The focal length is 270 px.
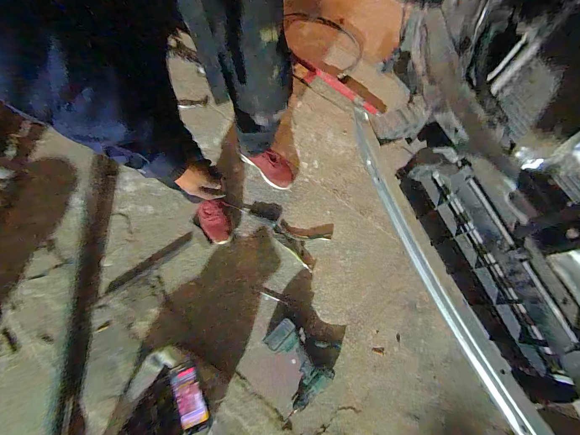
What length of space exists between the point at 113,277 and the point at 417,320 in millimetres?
1064

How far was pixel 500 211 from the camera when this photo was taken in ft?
1.81

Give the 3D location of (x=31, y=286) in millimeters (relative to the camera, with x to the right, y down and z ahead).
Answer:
(-872, 235, 913)

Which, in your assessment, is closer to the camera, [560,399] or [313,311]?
[560,399]

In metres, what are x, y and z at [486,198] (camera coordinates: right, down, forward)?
(0.404, -0.039, 0.557)

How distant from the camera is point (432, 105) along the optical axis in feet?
1.88

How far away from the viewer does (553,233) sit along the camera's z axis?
43.5cm

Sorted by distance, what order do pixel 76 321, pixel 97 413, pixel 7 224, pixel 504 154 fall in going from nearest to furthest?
pixel 504 154
pixel 97 413
pixel 76 321
pixel 7 224

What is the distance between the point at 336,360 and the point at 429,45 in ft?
2.99

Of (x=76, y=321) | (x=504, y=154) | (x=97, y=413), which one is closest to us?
(x=504, y=154)

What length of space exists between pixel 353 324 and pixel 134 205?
0.91 metres

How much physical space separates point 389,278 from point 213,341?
0.64 m

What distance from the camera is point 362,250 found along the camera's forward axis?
1.01 meters

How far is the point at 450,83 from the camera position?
1.744 feet

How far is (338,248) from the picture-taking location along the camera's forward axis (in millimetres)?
1012

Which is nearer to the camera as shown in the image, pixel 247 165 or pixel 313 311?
pixel 313 311

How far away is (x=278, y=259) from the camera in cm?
98.9

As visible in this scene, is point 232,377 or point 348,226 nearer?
point 232,377

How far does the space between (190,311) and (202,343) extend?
0.366 ft

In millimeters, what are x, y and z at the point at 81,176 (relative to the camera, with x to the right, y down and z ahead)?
(-782, -155, 1016)

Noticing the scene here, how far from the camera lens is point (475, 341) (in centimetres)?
50.6

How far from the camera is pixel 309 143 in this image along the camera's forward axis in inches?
45.43

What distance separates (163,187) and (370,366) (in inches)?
38.84
